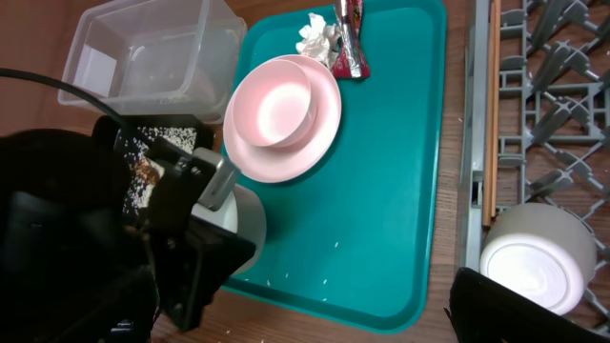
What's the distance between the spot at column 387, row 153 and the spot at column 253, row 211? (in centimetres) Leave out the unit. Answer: 17.3
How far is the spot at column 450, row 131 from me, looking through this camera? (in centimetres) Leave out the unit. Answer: 34.7
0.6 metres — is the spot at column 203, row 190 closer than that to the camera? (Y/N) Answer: Y
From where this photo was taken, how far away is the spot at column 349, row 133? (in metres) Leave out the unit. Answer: 0.399
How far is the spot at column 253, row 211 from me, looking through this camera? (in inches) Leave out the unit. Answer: 13.1
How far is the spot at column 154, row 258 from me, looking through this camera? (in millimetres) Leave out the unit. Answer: 219
